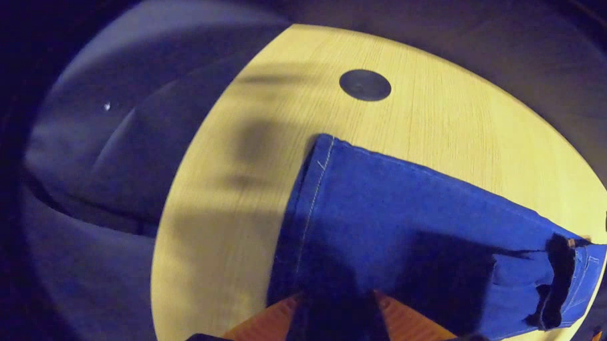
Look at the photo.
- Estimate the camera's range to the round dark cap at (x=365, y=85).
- ~205 mm
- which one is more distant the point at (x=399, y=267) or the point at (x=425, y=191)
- the point at (x=425, y=191)
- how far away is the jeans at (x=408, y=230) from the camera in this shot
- ~145 mm
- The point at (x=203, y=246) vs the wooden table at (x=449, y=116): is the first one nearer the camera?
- yes
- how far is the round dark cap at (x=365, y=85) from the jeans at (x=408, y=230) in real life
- ~170 mm
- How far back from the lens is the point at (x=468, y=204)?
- ~147 mm
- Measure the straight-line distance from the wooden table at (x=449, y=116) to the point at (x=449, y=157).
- ~59 mm
